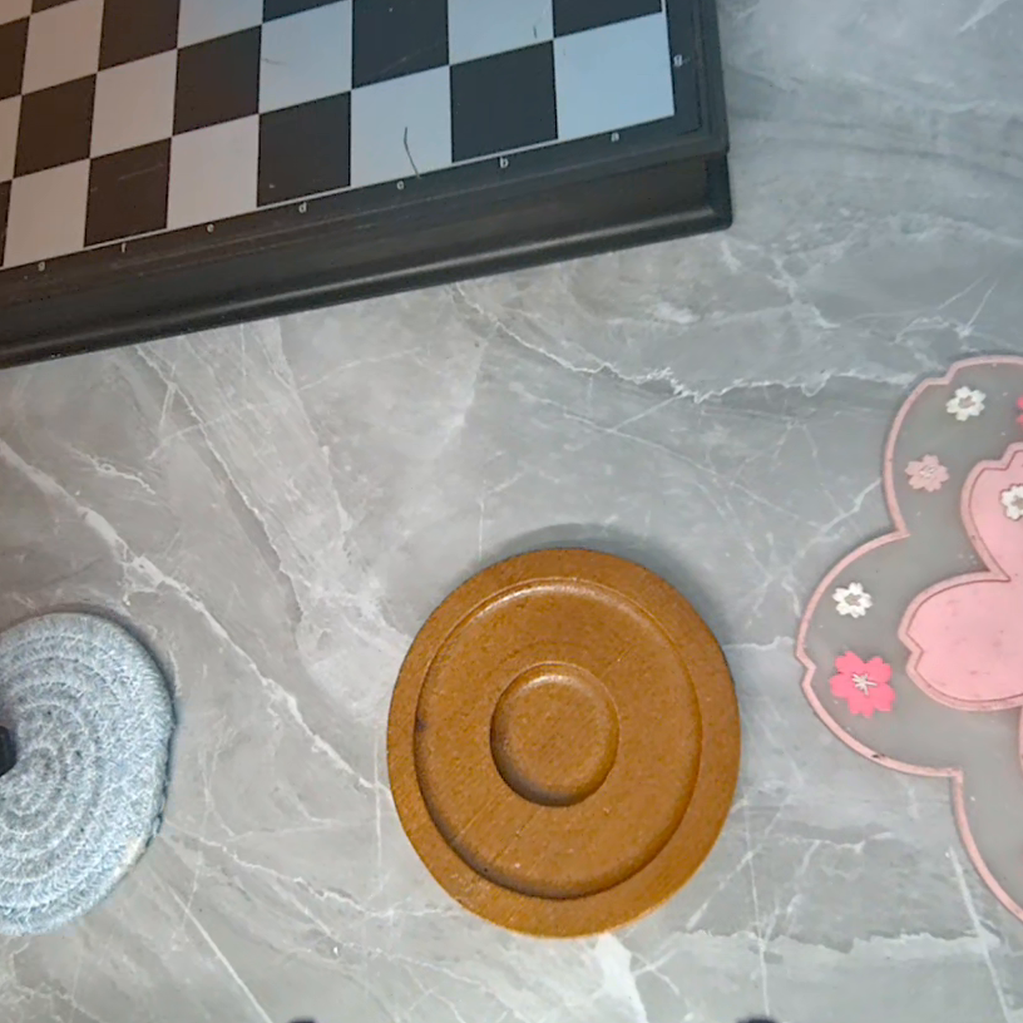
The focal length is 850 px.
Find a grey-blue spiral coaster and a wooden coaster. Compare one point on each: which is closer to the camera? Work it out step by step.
Grey-blue spiral coaster: at (43, 843), depth ≈ 30.1 cm
Wooden coaster: at (561, 707), depth ≈ 26.3 cm
Compare the depths: 26.3 < 30.1
Closer: wooden coaster
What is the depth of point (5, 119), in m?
0.332
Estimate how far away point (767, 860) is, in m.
0.244
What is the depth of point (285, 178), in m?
0.290
